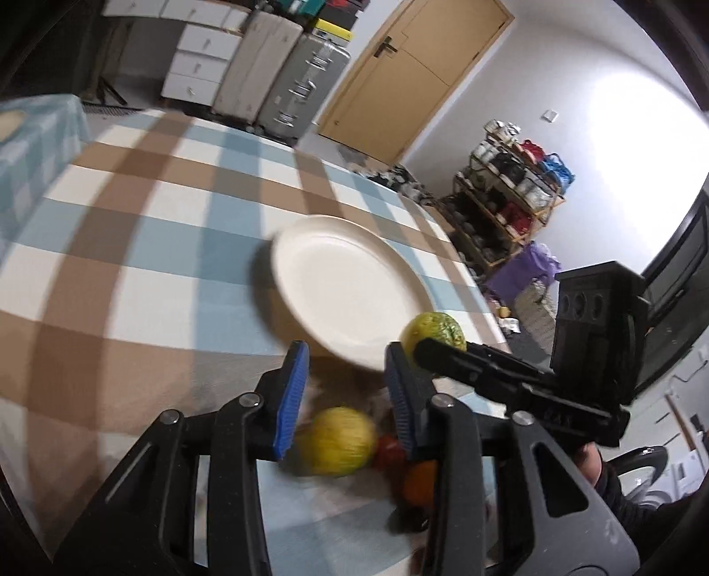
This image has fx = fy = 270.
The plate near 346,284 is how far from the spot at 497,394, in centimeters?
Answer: Around 19.5 centimeters.
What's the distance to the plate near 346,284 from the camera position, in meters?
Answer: It's 0.289 meters away.
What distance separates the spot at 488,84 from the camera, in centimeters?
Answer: About 174.9 centimeters.
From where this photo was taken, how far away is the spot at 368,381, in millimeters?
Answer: Somewhere near 226 millimeters.
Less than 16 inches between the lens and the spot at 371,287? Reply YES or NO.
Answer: YES
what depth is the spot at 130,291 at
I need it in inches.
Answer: Roughly 6.0 inches.
